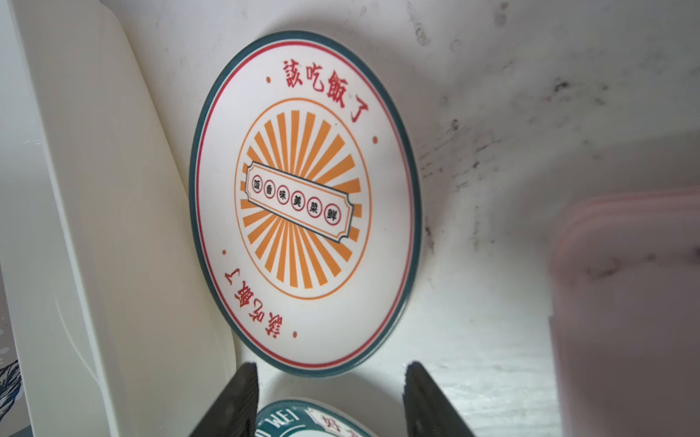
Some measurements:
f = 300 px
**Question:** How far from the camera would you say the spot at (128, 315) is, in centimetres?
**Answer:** 16 centimetres

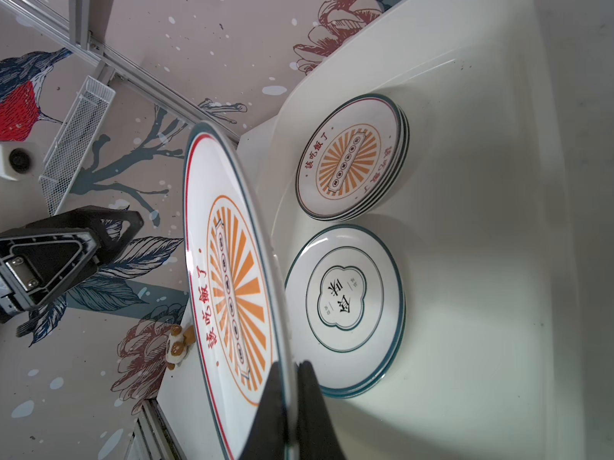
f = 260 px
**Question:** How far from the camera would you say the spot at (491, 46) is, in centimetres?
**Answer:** 30 centimetres

